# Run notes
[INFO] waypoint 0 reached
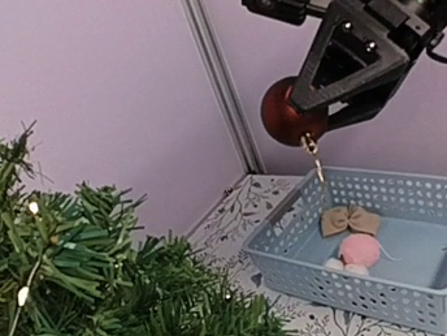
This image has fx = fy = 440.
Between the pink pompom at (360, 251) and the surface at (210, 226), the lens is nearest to the pink pompom at (360, 251).
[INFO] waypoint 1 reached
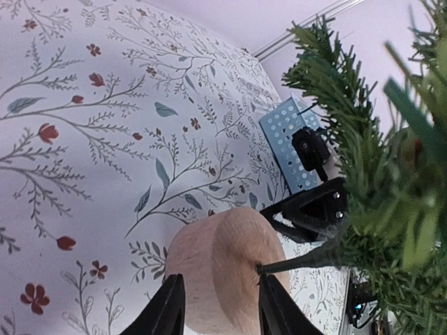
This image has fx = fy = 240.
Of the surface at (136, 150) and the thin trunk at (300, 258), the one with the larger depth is the surface at (136, 150).
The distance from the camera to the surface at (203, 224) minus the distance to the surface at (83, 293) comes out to 0.06 m.
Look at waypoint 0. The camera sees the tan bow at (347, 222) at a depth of 0.66 m.
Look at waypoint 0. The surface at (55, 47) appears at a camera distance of 0.64 m.
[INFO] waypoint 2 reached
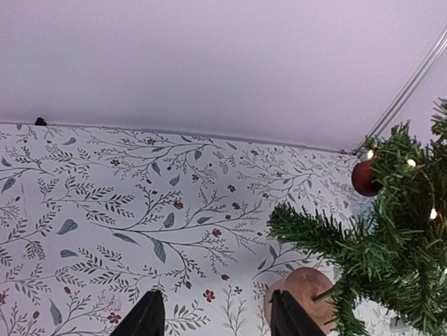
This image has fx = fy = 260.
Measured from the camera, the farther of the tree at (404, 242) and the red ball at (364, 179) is the red ball.
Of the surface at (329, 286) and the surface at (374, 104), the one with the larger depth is the surface at (374, 104).
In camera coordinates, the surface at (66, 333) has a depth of 0.21 m.
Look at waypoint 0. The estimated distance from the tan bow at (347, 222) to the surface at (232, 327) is 0.50 m.
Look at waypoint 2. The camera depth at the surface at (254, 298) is 0.35 m.
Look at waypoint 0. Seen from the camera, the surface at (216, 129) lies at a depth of 0.93 m.
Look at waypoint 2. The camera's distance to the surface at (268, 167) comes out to 0.58 m.
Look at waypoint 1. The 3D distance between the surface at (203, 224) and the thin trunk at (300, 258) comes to 0.07 m.
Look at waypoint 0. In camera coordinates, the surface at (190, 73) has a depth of 0.87 m.
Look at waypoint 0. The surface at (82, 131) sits 0.69 m from the camera.
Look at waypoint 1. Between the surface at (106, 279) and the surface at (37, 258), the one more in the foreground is the surface at (37, 258).
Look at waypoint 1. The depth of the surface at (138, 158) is 0.19 m.
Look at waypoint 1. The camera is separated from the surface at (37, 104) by 0.13 m.
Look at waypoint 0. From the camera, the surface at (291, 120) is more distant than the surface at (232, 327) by 0.08 m.
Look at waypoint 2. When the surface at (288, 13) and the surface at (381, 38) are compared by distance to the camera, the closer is the surface at (288, 13).
